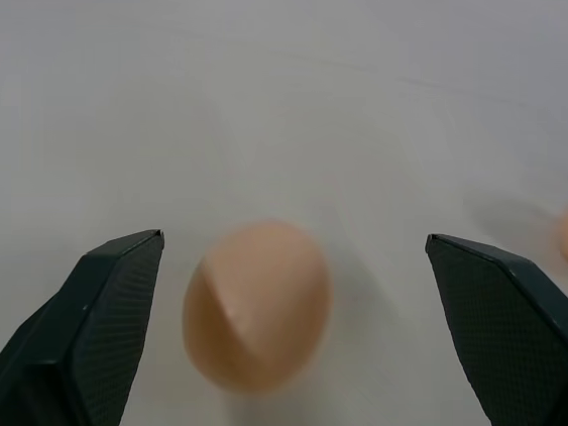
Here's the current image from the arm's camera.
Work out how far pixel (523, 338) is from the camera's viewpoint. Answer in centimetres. 6.7 centimetres.
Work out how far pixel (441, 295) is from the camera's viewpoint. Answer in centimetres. 9.6 centimetres.
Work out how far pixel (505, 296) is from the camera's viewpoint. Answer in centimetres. 7.1 centimetres.
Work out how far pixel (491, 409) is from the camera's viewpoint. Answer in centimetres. 7.4 centimetres.
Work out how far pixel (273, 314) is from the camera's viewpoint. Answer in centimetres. 10.1 centimetres.
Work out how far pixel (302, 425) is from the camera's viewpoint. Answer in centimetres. 9.4 centimetres.
